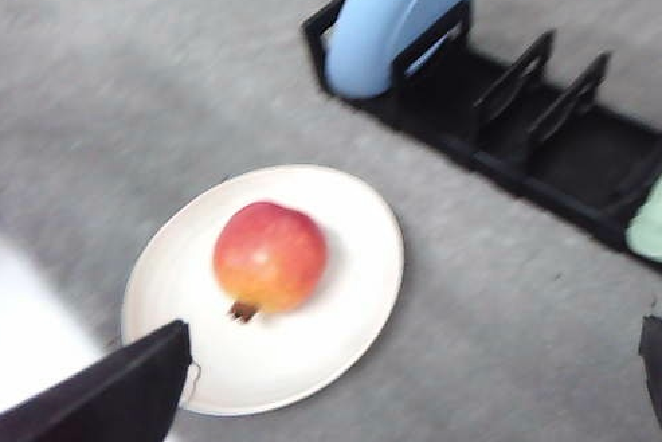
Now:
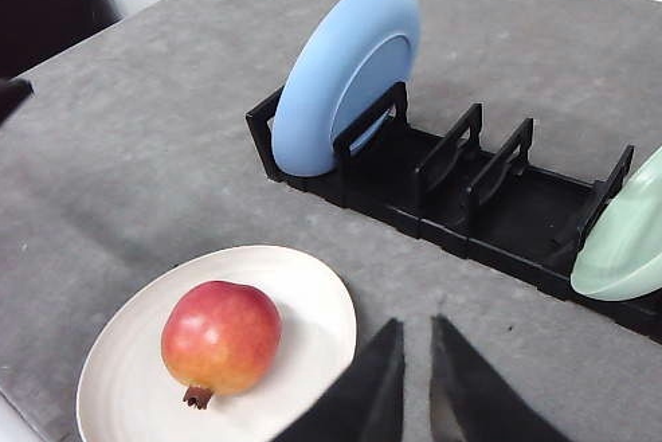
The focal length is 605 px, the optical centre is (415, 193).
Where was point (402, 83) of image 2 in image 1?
[469, 0]
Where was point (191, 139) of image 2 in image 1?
[242, 42]
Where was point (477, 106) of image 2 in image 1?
[548, 35]
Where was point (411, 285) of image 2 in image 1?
[459, 221]
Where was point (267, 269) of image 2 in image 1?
[316, 191]
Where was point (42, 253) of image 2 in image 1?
[95, 152]
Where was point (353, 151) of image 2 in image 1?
[409, 73]
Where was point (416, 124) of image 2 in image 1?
[478, 45]
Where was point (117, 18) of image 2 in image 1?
out of view
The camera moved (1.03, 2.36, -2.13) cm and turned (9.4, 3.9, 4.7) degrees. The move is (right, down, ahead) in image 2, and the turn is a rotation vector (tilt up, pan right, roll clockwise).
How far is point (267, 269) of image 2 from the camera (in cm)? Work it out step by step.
In image 1: (316, 191)
Lens distortion: small
Corrected for the turn = (316, 191) rotated by (-9.4, -3.9, -4.7) degrees = (276, 302)
Parallax in y = 302 - 269 = 33 px
Pixels from centre = 302 - 193 = 109 px
Depth = (focal length * move down - pixels from centre * move ahead) / parallax = (605 * 2.36 - 109 * (-2.13)) / 33 = (1427.8 - (-232.17)) / 33 = 1659.97 / 33 = 50.3 cm
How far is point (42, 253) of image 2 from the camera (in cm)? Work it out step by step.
In image 1: (95, 152)
Lens distortion: small
Corrected for the turn = (95, 152) rotated by (-9.4, -3.9, -4.7) degrees = (40, 281)
Parallax in y = 281 - 253 = 28 px
Pixels from centre = 281 - 193 = 88 px
Depth = (focal length * move down - pixels from centre * move ahead) / parallax = (605 * 2.36 - 88 * (-2.13)) / 28 = (1427.8 - (-187.44)) / 28 = 1615.24 / 28 = 57.7 cm
